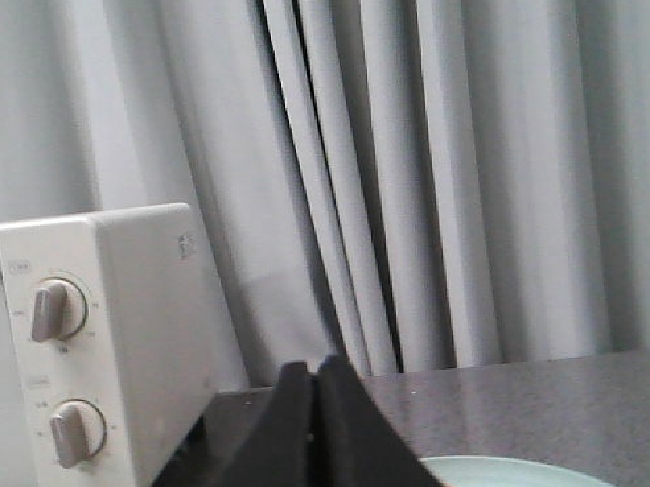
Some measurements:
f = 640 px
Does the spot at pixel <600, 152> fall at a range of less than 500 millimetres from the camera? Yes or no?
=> No
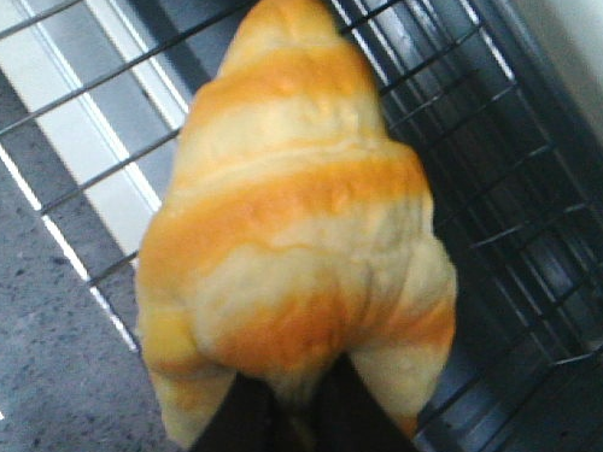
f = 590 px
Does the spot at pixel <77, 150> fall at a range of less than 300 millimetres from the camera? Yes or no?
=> Yes
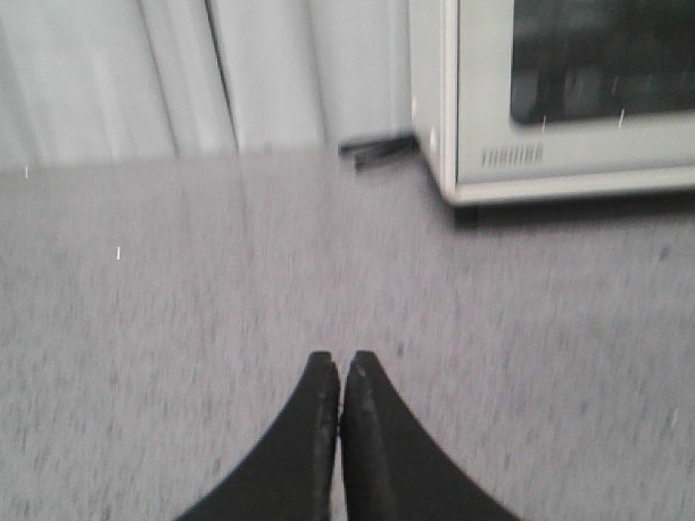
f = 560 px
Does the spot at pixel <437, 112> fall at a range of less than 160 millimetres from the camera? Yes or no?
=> No
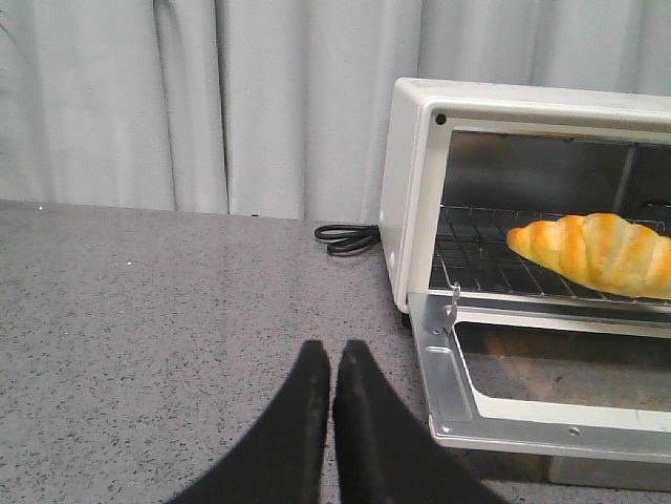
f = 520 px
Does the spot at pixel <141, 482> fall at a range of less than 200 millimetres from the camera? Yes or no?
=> No
